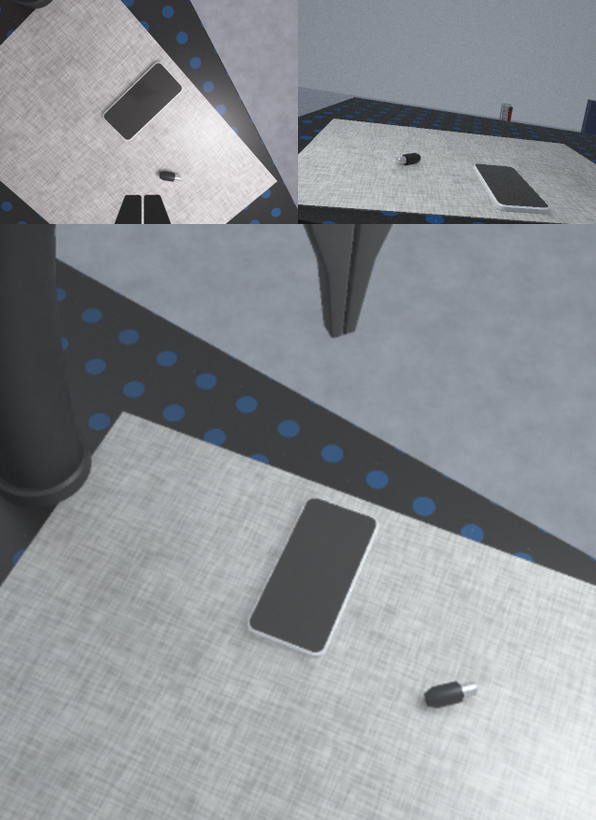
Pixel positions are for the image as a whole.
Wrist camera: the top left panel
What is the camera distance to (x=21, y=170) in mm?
393

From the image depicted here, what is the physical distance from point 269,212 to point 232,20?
2.979ft

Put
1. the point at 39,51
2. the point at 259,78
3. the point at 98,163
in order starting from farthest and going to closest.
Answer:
the point at 259,78 > the point at 98,163 > the point at 39,51

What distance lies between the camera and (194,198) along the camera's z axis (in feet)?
1.366

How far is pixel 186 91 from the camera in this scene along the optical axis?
0.381 meters

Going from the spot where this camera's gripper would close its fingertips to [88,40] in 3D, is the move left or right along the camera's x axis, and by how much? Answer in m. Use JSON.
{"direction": "left", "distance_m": 0.101}

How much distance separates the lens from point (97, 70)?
36.9 cm

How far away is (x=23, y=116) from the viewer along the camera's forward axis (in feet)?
1.238

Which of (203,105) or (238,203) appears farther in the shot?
(238,203)

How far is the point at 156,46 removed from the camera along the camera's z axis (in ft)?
1.203

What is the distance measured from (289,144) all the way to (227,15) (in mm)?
768

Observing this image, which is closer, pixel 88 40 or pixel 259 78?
pixel 88 40

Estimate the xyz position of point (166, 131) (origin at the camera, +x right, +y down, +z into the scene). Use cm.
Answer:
(3.3, 3.6, 39.2)

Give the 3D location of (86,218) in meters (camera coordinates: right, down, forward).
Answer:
(-0.124, 0.208, 0.414)

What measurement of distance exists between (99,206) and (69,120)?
0.584ft

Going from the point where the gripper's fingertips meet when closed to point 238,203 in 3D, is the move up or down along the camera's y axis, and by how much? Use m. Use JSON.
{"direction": "down", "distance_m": 0.144}

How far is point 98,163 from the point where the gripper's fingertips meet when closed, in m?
0.329

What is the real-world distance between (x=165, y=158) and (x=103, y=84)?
0.586 feet

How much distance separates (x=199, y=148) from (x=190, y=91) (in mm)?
109

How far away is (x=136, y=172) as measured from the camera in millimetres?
403

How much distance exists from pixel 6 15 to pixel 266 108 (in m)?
1.159

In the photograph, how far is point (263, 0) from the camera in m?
1.027

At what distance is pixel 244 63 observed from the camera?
42.23 inches

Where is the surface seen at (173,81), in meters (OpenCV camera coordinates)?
(0.042, -0.054, 0.369)

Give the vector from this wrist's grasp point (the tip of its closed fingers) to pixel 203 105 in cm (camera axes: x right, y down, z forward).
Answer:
(10.3, -5.0, 30.0)

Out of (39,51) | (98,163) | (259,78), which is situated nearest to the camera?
(39,51)

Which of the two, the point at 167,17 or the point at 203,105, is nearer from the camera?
the point at 167,17
